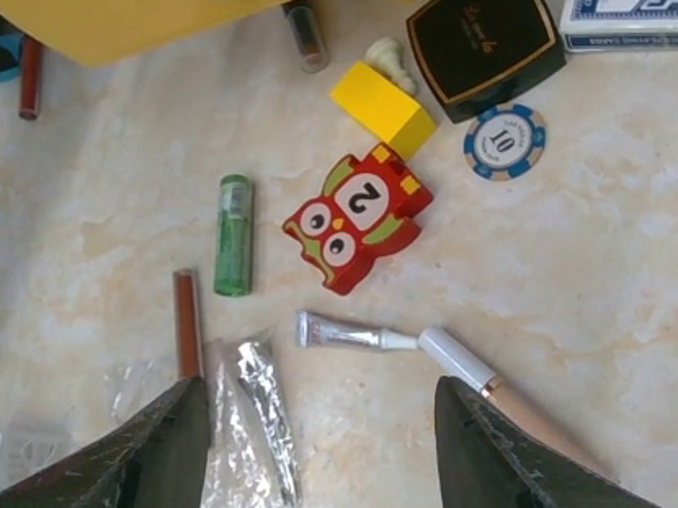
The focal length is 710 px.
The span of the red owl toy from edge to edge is sixty-eight millimetres.
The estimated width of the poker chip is thirty-nine millimetres.
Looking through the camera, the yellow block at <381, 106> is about three hundred fifty-six millimetres away.
